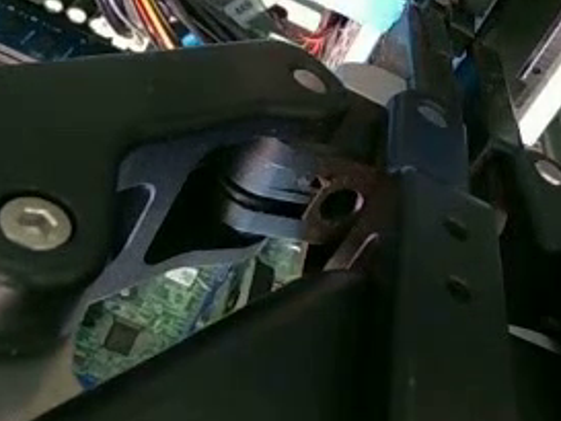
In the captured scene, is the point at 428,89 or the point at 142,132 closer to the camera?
the point at 142,132

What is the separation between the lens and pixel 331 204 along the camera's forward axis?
0.109m

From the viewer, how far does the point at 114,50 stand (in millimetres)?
317

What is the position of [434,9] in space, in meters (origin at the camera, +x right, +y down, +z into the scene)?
(0.030, -0.040, 0.155)

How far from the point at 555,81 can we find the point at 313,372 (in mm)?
105

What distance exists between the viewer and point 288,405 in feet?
0.244

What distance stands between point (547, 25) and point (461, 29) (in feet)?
0.059

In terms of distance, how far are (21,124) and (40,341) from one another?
0.87 inches

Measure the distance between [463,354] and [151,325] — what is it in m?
0.350

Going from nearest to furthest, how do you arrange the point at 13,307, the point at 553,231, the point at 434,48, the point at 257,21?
the point at 13,307 < the point at 553,231 < the point at 434,48 < the point at 257,21

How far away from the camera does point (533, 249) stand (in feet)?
0.341

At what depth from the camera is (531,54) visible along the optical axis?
15.9 cm

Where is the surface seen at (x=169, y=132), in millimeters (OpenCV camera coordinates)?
(-12, -9, 92)

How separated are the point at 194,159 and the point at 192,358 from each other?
30 mm

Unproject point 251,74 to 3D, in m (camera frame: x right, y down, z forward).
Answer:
(-0.004, -0.018, 0.107)

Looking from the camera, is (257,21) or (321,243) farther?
(257,21)

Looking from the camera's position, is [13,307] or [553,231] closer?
[13,307]

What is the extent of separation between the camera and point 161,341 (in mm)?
420

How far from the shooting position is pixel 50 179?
0.258 ft

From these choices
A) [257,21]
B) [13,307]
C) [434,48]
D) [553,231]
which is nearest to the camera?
[13,307]

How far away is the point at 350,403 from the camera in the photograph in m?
0.077

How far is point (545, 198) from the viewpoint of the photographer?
0.112m

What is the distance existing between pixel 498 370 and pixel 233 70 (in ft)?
0.170
